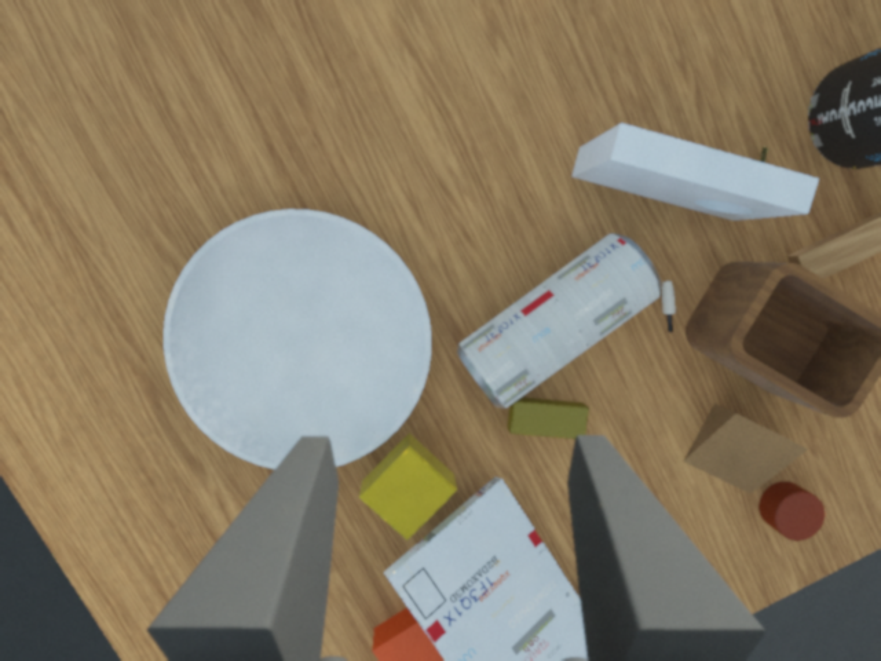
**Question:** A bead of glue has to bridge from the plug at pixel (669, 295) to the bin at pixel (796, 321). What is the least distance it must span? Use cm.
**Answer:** 1.1

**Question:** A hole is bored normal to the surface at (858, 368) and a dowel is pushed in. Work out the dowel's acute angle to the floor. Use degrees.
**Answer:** 0

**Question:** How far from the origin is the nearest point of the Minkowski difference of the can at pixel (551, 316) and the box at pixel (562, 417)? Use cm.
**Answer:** 0.6

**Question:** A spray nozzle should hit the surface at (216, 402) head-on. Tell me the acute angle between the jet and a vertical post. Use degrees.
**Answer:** 27

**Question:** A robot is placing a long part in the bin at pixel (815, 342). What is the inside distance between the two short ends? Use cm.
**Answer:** 8.4

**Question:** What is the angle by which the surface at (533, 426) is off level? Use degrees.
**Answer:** 0

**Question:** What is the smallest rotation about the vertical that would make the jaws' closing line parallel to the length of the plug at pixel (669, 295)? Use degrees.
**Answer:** 84

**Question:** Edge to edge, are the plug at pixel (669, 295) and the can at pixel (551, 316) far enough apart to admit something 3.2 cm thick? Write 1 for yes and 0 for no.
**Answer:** 0

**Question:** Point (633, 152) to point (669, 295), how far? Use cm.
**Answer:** 12.7

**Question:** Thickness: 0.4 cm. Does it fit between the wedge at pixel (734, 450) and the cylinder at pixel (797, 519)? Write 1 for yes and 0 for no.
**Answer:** 1

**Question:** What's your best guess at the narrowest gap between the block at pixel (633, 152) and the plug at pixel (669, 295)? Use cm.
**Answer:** 5.3

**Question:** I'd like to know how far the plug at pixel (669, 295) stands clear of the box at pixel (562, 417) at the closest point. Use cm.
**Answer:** 7.9

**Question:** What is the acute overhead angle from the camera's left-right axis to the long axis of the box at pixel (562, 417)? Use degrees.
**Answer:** 6

